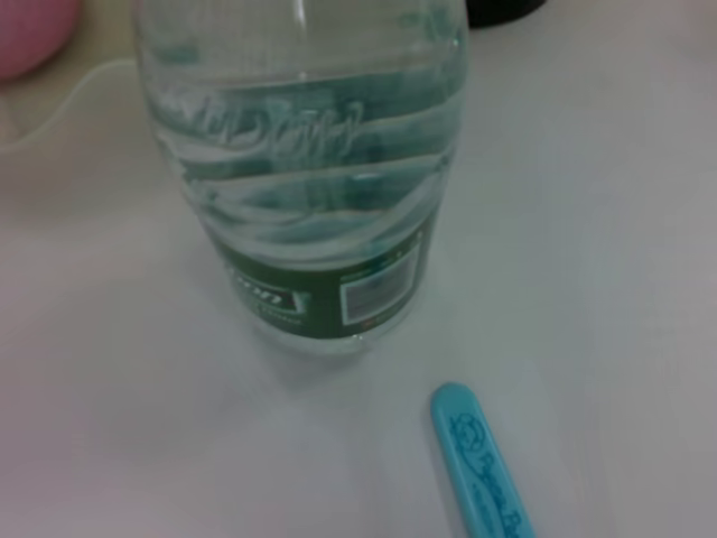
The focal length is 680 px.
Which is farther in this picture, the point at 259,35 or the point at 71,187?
the point at 71,187

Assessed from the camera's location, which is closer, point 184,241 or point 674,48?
point 184,241

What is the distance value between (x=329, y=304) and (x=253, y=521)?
78 millimetres

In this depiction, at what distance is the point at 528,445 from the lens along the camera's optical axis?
20.6cm

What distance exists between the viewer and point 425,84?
0.358 ft

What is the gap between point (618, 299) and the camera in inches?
8.75

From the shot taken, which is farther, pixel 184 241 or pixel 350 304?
pixel 184 241

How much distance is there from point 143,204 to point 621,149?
0.553ft

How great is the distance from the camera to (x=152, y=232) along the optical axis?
23.4 cm

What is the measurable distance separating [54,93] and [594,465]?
0.224 m

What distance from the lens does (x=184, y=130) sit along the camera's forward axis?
113mm

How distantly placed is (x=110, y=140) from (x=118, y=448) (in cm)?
11.0

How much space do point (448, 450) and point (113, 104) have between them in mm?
170

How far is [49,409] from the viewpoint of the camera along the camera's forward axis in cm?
21.2

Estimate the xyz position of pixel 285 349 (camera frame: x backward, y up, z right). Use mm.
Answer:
(-218, -25, -21)

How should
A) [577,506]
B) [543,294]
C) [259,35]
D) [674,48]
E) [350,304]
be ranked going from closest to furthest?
[259,35], [350,304], [577,506], [543,294], [674,48]

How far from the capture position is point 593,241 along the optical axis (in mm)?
230

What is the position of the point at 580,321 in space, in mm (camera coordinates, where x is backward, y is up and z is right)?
(-220, -16, 74)

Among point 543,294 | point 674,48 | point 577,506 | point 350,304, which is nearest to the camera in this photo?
point 350,304

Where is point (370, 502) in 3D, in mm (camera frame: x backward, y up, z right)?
(-201, -68, 6)

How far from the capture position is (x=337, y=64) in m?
0.098

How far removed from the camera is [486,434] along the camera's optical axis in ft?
0.661

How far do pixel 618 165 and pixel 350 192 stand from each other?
0.155 metres
